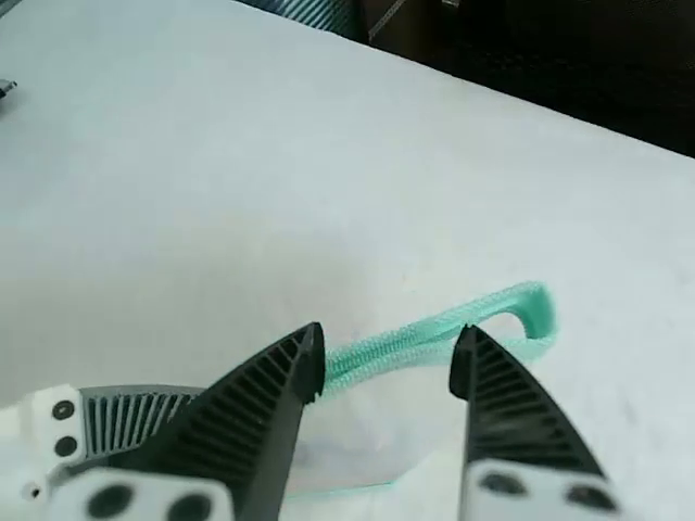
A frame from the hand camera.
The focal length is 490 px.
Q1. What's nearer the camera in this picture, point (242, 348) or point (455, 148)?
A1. Point (242, 348)

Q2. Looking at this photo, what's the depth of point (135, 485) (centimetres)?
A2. Around 7.4 centimetres

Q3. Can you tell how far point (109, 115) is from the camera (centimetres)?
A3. Around 48.3 centimetres

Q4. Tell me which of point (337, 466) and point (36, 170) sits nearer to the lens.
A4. Point (337, 466)

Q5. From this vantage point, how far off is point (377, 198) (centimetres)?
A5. Around 41.9 centimetres

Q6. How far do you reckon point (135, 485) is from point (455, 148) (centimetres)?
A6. Around 40.4 centimetres

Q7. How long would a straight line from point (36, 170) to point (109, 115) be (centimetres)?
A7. Around 8.4 centimetres

